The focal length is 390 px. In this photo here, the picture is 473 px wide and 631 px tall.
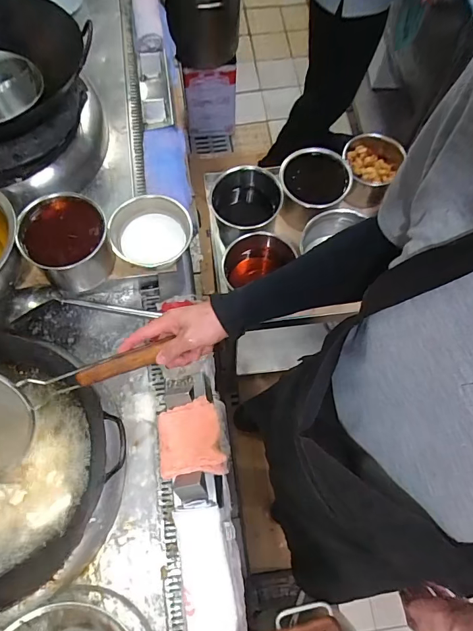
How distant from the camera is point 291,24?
2.304 metres

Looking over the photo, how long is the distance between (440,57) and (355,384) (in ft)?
5.301

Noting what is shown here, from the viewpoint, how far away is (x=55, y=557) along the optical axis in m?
0.606

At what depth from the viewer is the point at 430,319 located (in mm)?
284

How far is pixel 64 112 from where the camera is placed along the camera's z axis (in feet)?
3.093

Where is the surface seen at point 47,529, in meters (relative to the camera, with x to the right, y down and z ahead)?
(-0.313, 0.356, 0.606)

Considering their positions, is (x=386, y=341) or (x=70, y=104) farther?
(x=70, y=104)

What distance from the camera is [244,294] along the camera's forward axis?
56.5cm

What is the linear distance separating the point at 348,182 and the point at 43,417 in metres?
0.768

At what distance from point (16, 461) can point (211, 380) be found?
0.388 m

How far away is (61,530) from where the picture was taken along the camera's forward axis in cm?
61.2

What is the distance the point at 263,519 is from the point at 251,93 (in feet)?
6.393

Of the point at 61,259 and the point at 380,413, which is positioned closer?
the point at 380,413

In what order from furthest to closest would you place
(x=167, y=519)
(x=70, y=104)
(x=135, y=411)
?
(x=70, y=104)
(x=135, y=411)
(x=167, y=519)

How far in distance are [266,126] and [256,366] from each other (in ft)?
4.068

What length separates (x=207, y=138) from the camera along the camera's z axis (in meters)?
1.978

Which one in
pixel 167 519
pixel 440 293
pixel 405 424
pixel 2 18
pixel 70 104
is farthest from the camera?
pixel 2 18

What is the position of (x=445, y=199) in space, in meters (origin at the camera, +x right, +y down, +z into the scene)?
(0.143, -0.077, 0.288)

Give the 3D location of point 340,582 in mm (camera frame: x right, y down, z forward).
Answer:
(199, 515, 717)

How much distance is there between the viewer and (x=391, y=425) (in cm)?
33.0

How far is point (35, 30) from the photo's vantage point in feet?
3.472

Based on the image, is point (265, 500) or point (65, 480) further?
point (265, 500)

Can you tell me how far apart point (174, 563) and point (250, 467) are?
0.724 metres
